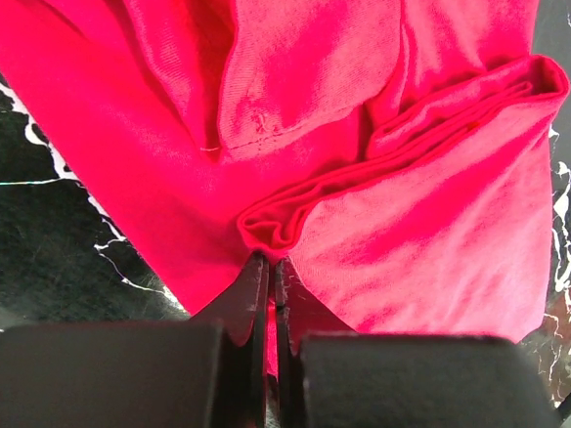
Estimate the distance that separates the surface at x=149, y=235 and the surface at x=98, y=147. Use centimetres. A rough figure will do.
Answer: 3 centimetres
Guess how far the surface at x=49, y=315 is from the lens. Use centimetres. A rough figure will do.
Answer: 13 centimetres
The surface at x=553, y=24 closer than the surface at x=273, y=184? Write 1 for yes and 0 for no.
Answer: 0
